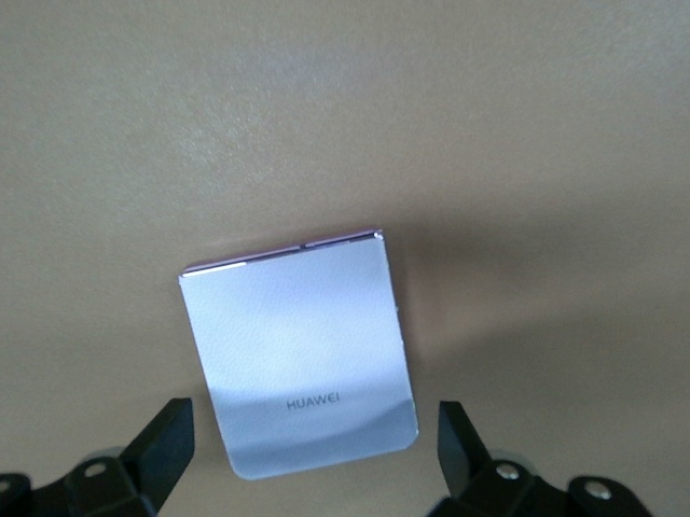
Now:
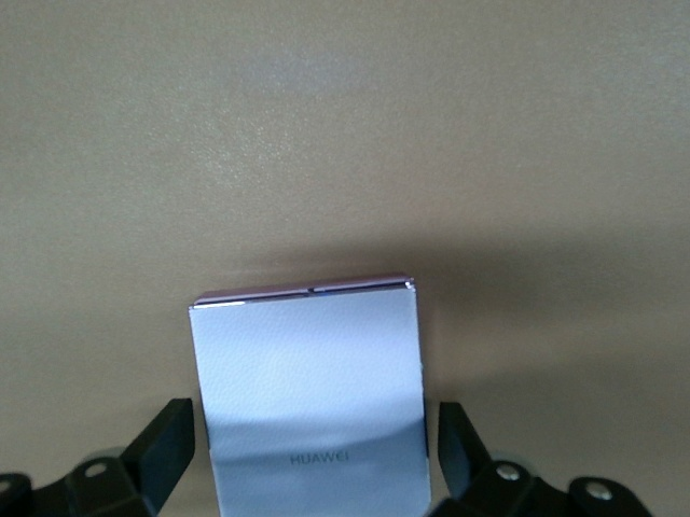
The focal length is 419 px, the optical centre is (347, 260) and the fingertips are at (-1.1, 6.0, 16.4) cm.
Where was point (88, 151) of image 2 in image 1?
[68, 140]
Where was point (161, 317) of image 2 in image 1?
[154, 290]
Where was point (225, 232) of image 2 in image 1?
[205, 204]
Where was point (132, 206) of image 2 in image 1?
[115, 188]
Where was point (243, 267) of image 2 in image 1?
[225, 236]
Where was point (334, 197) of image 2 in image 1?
[303, 163]
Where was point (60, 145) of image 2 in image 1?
[41, 137]
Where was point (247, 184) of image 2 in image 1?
[220, 158]
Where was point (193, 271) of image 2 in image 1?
[179, 245]
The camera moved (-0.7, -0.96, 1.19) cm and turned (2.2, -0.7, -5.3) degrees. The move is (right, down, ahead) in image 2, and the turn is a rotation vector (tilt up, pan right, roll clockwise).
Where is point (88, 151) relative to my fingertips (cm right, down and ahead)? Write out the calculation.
Same point in image 1: (68, 140)
Lens distortion: small
Without the rotation = (68, 140) rotated by (-2.2, 0.7, 5.3) degrees = (90, 134)
Disparity in y = 134 − 151 = -17 px
Pixels from centre = 134 − 260 = -126 px
Depth = (focal length × move down − pixels from centre × move ahead) ÷ disparity = (419 × (-0.96) − (-126) × 1.19) ÷ (-17) = (-402.24 − (-149.94)) ÷ (-17) = -252.3 ÷ (-17) = 14.8 cm
Right of the camera ≈ -9.3 cm
Down from the camera ≈ -3.9 cm
Offset = (right, down, depth) − fingertips = (-9.3, -3.9, 14.8) − (-1.1, 6.0, 16.4) = (-8.2, -9.9, -1.6) cm
Between the fingers? no
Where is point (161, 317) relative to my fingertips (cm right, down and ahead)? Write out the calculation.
Same point in image 1: (154, 290)
Lens distortion: small
Without the rotation = (154, 290) rotated by (-2.2, 0.7, 5.3) degrees = (157, 288)
Disparity in y = 288 − 317 = -29 px
Pixels from centre = 288 − 260 = 28 px
Depth = (focal length × move down − pixels from centre × move ahead) ÷ disparity = (419 × (-0.96) − 28 × 1.19) ÷ (-29) = (-402.24 − 33.32) ÷ (-29) = -435.56 ÷ (-29) = 15.0 cm
Right of the camera = (x − centre x) × depth ÷ focal length = (161 − 347) × 15.0 ÷ 419 = -6.7 cm
Down from the camera = (y − centre y) × depth ÷ focal length = (317 − 260) × 15.0 ÷ 419 = 2.0 cm
Offset = (right, down, depth) − fingertips = (-6.7, 2.0, 15.0) − (-1.1, 6.0, 16.4) = (-5.6, -4.0, -1.4) cm
Between the fingers? no
